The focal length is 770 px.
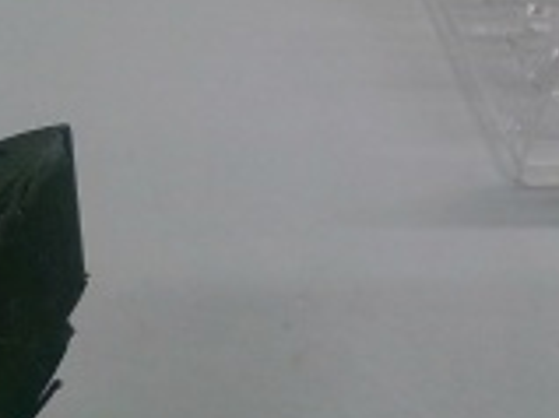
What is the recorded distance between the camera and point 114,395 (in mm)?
170

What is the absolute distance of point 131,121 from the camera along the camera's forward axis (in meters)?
0.236

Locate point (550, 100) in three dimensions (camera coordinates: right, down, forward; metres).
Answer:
(0.076, -0.031, 0.210)

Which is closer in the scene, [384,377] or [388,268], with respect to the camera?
[384,377]

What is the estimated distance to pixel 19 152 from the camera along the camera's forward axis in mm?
88

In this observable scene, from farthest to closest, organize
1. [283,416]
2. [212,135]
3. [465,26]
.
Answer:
[465,26] > [212,135] > [283,416]

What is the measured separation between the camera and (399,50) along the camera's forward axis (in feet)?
0.907

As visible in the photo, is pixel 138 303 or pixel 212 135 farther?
pixel 212 135

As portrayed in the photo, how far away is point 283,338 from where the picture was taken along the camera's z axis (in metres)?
0.184

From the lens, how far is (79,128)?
0.764ft

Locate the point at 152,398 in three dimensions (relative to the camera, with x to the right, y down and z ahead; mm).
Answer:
(-27, 41, 170)

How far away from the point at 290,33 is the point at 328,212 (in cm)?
9.3

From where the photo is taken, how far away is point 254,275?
0.646 ft

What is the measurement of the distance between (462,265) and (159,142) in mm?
95

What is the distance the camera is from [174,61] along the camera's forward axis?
0.857 feet

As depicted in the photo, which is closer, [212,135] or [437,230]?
[437,230]

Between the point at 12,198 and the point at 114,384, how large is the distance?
3.98 inches

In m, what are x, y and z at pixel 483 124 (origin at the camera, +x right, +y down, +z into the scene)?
(0.067, -0.028, 0.248)

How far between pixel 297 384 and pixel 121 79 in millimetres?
126

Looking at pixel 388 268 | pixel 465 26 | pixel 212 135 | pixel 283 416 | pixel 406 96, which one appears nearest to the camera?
pixel 283 416

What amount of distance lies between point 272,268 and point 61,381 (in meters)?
0.058

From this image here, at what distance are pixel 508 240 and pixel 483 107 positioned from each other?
62mm

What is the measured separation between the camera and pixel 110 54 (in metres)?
0.261
